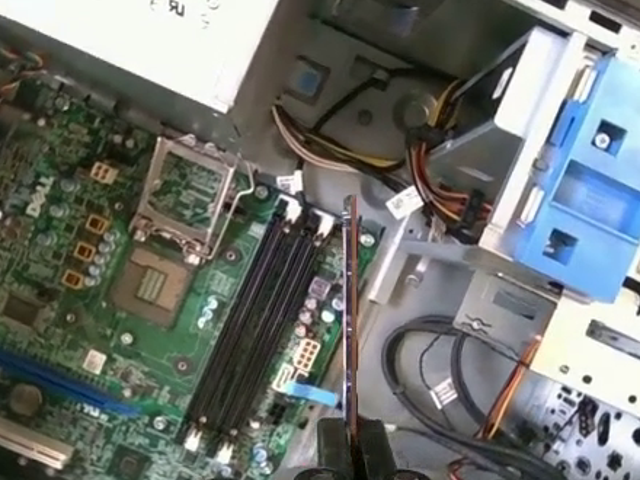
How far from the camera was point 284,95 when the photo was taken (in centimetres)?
36.6

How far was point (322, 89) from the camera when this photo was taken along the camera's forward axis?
36.7 cm

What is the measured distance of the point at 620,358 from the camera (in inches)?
8.72

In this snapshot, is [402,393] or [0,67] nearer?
[0,67]

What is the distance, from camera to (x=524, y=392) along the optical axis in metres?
0.382

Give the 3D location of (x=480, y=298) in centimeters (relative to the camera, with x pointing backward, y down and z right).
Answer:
(-32.2, 3.3, 9.0)

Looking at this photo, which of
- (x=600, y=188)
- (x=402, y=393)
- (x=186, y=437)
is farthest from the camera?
(x=402, y=393)

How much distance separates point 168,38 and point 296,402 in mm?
234

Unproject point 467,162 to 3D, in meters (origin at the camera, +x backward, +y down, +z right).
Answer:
(-0.290, -0.039, 0.074)

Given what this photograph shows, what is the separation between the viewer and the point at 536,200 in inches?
8.43

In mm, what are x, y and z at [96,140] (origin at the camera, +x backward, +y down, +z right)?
(-351, -61, -137)

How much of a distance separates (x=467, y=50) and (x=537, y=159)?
0.326ft

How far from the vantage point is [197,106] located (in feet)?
0.742

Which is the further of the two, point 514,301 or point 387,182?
point 387,182

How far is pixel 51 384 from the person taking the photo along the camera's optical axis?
0.345m

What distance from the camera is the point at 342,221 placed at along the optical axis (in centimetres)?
35.8

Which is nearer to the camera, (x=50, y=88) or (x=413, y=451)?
(x=50, y=88)

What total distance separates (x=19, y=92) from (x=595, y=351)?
334 mm

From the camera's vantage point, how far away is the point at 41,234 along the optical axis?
1.123 ft

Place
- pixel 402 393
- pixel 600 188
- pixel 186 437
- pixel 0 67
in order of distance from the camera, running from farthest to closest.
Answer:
pixel 402 393, pixel 186 437, pixel 0 67, pixel 600 188

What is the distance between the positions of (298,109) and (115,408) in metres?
0.220

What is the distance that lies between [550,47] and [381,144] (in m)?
0.160

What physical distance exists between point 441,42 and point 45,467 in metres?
0.339
